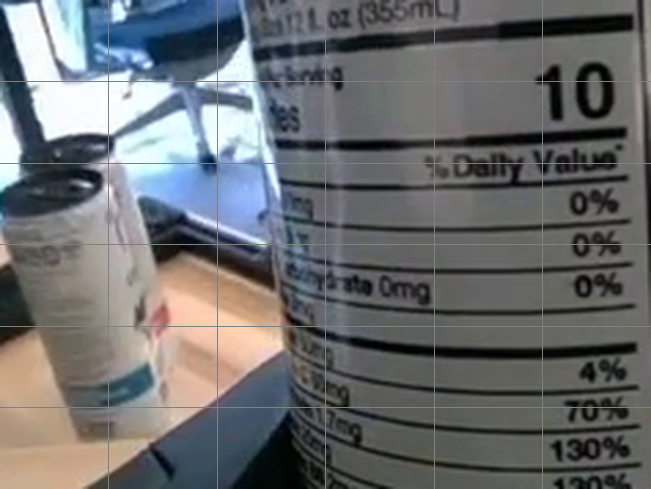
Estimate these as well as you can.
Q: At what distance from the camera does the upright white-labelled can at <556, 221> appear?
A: Approximately 2.4 inches.
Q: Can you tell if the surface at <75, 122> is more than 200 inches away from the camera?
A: No.
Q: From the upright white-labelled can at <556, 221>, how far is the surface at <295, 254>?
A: Approximately 1.0 inches.
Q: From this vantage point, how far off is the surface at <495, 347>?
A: Approximately 2.6 inches.
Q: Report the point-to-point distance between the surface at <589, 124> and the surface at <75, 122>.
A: Approximately 136.3 inches.
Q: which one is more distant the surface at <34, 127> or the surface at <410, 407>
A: The surface at <34, 127>.
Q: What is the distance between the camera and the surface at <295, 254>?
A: Approximately 3.0 inches.
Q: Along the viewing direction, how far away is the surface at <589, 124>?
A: Approximately 2.4 inches.
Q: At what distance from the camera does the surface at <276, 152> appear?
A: Approximately 3.0 inches.
